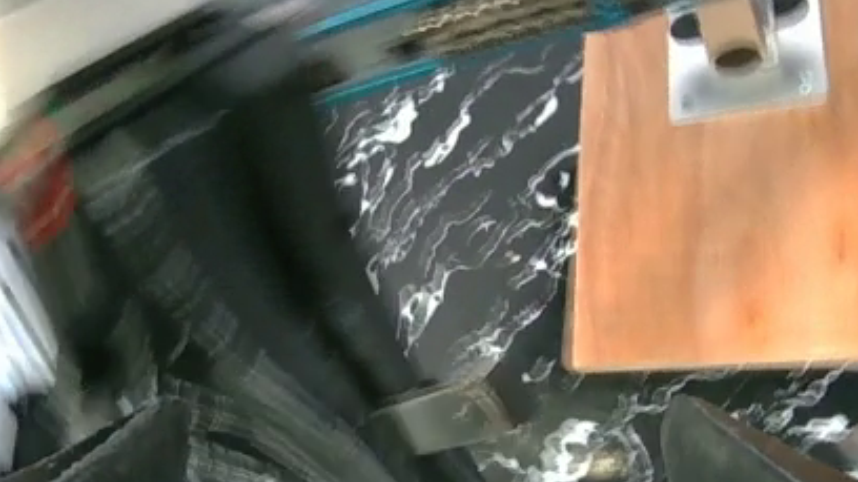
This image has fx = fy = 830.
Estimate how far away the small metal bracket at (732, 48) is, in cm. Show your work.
True size ≈ 9.8 cm
Edges: (669, 58), (823, 34)
Size in the image = sqrt((823 - 669)^2 + (58 - 34)^2) = 156 px
Distance = focal length * true size / size in the image = 830 * 9.8 / 156 = 52.1 cm
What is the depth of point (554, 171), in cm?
60.6
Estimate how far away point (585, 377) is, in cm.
53.9
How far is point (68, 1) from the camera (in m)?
0.145
